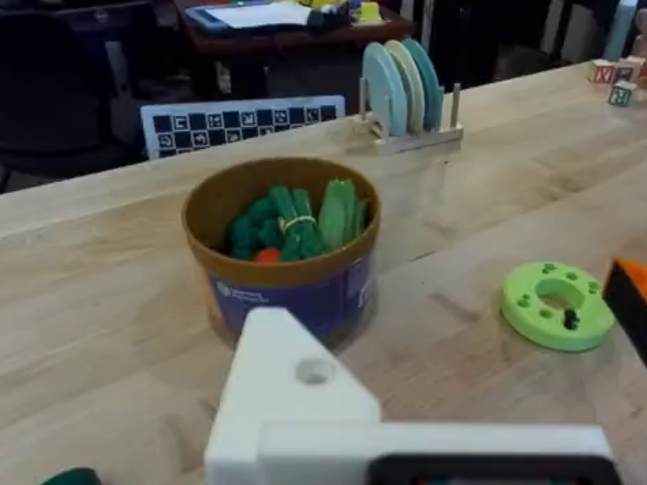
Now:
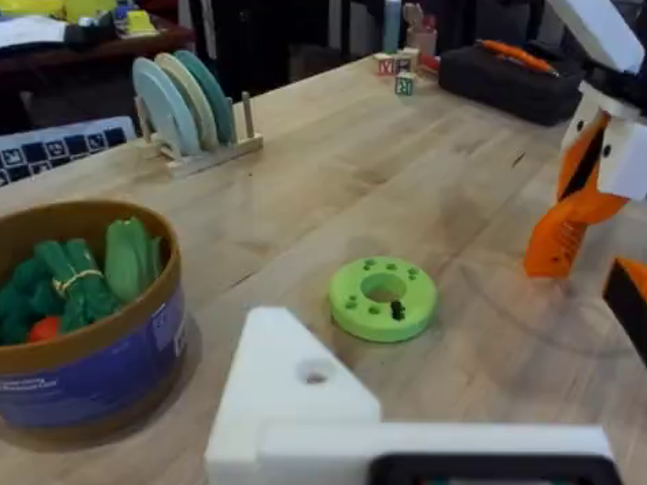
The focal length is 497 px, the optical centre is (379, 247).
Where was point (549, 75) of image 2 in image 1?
out of view
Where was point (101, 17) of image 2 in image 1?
[340, 5]
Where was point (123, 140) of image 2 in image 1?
[333, 116]
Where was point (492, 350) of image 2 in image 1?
out of view
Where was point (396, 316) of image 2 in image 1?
[568, 325]
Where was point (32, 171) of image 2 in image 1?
[259, 133]
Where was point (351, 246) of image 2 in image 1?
[532, 248]
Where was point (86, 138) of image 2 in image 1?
[305, 111]
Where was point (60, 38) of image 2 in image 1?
[304, 22]
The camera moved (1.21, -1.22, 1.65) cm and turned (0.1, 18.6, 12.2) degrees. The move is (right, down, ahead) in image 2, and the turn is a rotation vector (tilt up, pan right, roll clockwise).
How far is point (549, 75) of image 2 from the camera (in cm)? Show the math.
In image 1: out of view, so can't triangulate
Estimated depth: about 79.0 cm
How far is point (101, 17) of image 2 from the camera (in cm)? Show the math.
In image 1: (340, 5)
Lens distortion: small
Without the rotation = (340, 5) rotated by (-0.1, -18.6, -12.2) degrees = (110, 15)
Shift in x = 110 - 101 = 9 px, too small to triangulate
Estimated depth: about 132.7 cm
